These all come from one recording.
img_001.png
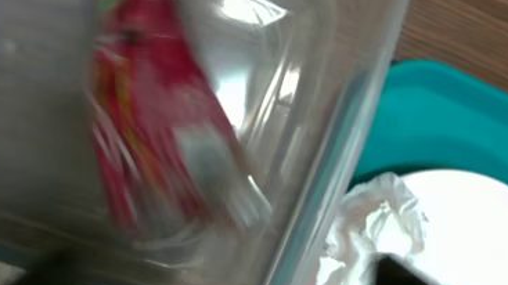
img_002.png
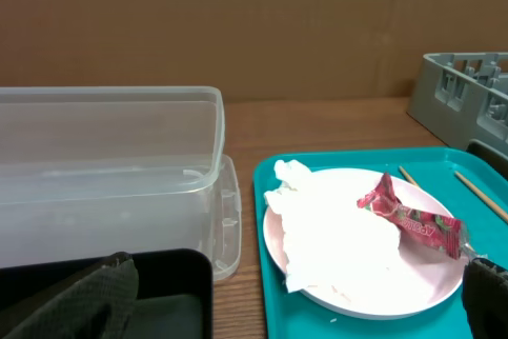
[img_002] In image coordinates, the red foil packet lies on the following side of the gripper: right.
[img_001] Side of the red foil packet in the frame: left.
